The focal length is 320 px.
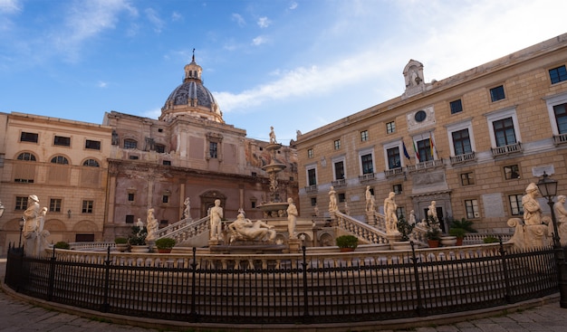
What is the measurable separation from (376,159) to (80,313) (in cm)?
2565

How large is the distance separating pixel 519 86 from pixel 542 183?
16.1 metres

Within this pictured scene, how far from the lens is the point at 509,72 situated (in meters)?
21.8

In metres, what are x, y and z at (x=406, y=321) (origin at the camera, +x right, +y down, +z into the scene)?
(2.41, 3.06, 6.23)

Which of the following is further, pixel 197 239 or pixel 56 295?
pixel 197 239

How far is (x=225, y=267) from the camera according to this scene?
8727 mm

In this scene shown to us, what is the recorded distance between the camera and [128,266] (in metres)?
7.21

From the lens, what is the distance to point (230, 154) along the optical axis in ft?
137

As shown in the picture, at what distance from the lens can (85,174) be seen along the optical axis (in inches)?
1214

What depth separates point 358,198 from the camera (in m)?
29.6

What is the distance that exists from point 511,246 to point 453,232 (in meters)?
6.51

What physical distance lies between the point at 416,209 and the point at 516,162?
748 centimetres

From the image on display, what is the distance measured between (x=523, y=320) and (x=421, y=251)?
2.42 metres

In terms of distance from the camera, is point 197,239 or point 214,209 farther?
point 197,239

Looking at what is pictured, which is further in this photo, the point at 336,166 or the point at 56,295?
the point at 336,166

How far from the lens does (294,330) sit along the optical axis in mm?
6000

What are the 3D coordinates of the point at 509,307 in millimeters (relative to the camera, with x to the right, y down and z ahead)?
(5042, 3152, 7066)

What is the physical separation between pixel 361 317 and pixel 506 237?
1709 centimetres

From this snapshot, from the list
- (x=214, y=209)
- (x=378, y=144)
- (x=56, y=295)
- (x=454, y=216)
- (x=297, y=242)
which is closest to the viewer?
(x=56, y=295)

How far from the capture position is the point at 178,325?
6324mm

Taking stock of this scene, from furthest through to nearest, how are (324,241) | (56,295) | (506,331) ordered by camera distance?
1. (324,241)
2. (56,295)
3. (506,331)

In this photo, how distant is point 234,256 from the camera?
8.12m

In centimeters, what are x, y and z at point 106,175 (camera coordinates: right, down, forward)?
(-1785, 91, 3192)
